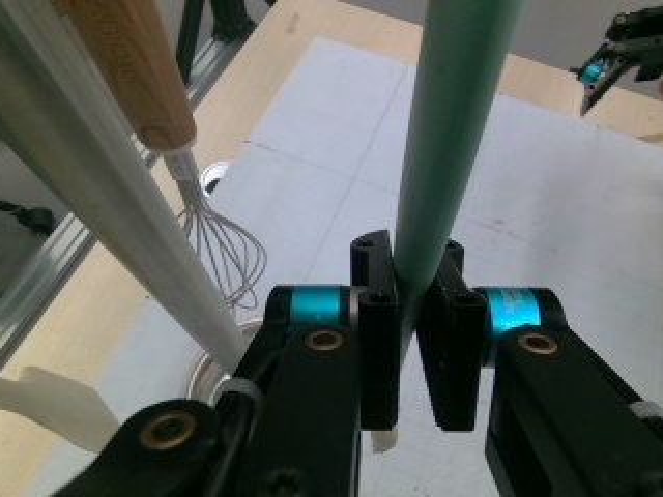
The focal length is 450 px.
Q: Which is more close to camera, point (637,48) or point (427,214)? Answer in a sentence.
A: Point (427,214) is nearer.
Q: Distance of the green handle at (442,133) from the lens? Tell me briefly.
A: Estimated at 6.5 cm.
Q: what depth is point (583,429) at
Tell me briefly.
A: 5.2 cm from the camera.
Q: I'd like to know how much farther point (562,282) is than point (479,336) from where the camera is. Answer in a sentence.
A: It's 35.7 cm farther away.
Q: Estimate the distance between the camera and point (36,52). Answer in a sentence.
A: The depth is 7.2 cm.
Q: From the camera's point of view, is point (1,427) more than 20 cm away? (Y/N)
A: Y
